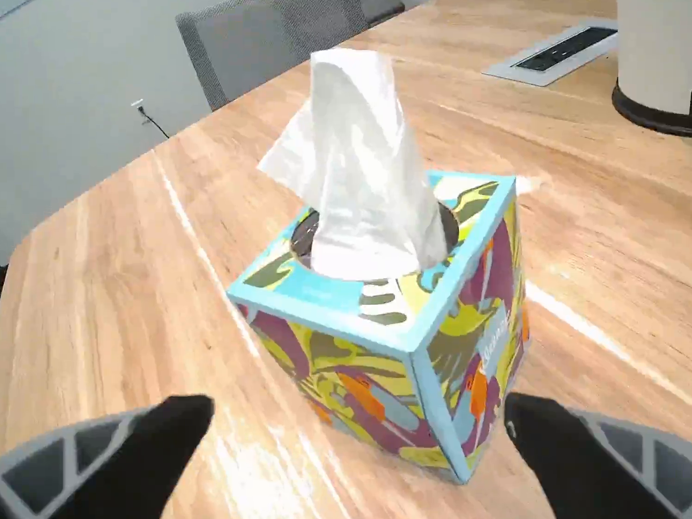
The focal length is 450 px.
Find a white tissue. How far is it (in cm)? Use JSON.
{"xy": [348, 158], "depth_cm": 18.4}
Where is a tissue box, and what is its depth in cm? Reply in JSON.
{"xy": [406, 362], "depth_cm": 17.0}
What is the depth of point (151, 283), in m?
0.507
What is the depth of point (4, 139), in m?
2.094
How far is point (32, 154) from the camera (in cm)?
220.0
